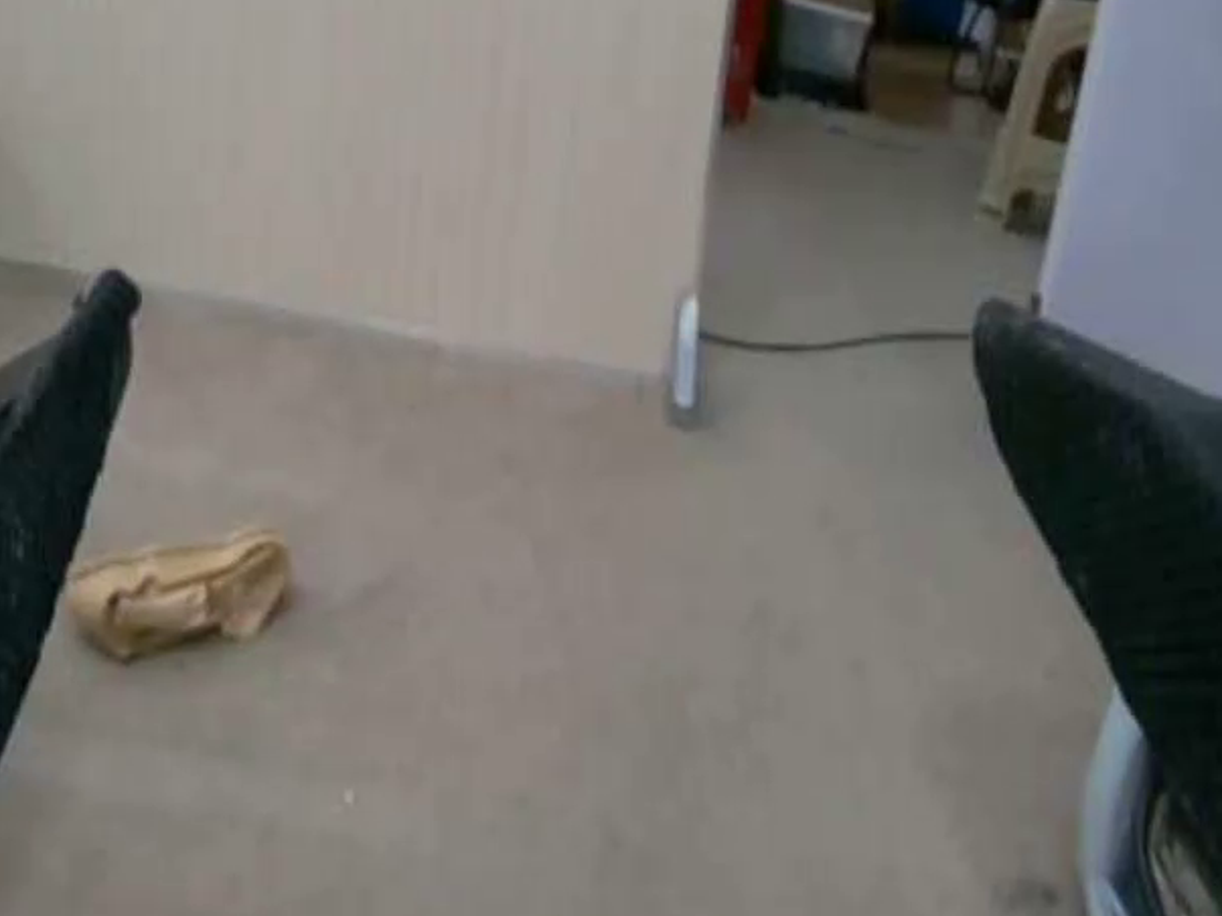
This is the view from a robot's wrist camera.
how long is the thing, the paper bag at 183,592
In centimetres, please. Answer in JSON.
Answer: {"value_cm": 18.6}
